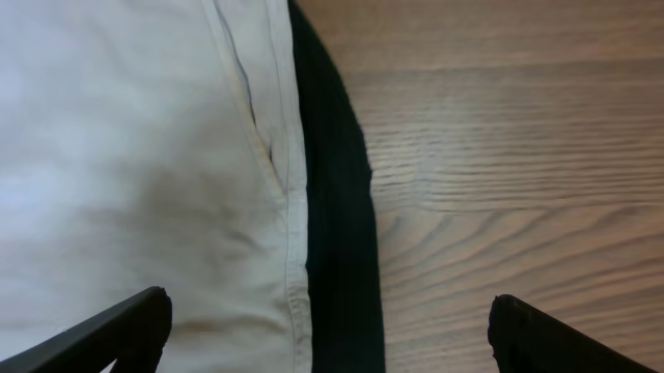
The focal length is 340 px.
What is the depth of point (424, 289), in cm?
21.2
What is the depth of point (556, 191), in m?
0.21
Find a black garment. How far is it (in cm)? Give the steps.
Location: (342, 262)
Endpoints: (307, 189), (369, 185)
Apparent span = sqrt((369 - 307)^2 + (189 - 185)^2) = 62 px
Physical span: about 3.9 cm
Distance = focal length * physical span / apparent span = 340 * 3.9 / 62 = 21.4 cm
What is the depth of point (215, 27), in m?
0.17
